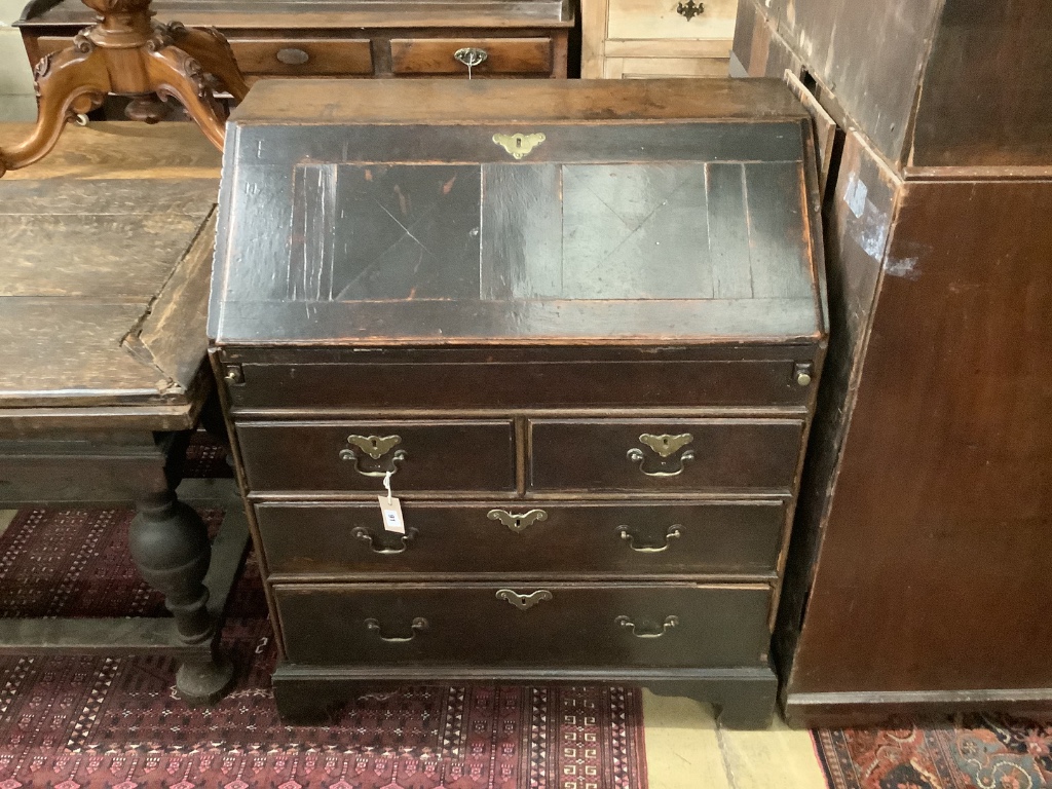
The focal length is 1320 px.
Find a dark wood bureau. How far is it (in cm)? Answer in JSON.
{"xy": [521, 380], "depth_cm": 200.7}
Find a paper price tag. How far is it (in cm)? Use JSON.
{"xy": [390, 509], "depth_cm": 213.6}
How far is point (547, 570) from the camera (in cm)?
224.2
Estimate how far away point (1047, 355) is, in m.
1.97
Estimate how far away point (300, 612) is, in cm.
228.1
